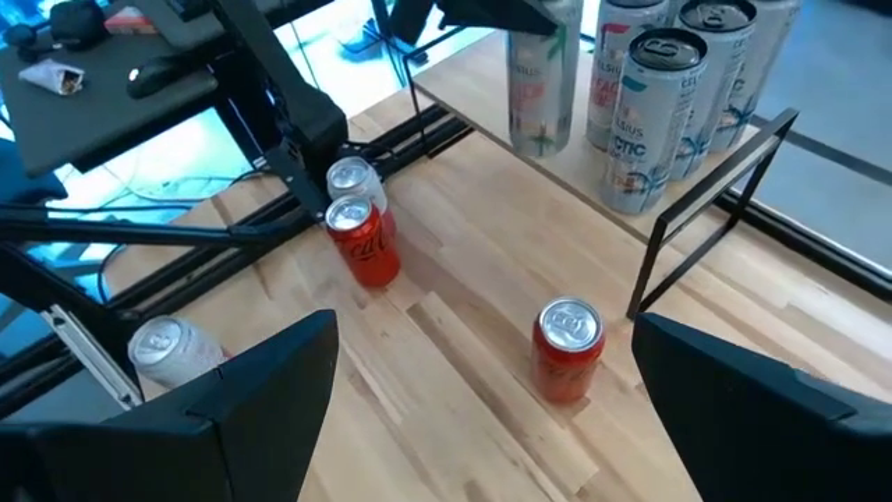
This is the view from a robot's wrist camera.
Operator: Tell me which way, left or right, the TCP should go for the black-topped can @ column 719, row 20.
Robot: Right.
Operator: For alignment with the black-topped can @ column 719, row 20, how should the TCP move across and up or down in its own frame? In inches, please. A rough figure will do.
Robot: 7 in right, 4 in up.
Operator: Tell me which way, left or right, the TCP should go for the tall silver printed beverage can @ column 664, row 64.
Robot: Right.
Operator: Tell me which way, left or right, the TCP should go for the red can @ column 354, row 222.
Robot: Left.
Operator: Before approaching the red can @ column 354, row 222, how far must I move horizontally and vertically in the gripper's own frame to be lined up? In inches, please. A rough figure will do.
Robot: 5 in left, 4 in down.
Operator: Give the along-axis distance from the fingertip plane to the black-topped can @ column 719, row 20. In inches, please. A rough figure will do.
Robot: Approx. 11 in.
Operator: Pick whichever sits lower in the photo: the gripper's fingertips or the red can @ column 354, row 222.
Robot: The gripper's fingertips.
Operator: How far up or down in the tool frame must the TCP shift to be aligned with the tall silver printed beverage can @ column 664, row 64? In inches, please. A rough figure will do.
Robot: 3 in up.
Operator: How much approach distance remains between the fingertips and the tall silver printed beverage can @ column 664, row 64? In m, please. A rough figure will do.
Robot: Approx. 0.25 m.
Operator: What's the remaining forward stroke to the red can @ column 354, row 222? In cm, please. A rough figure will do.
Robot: Approx. 40 cm.
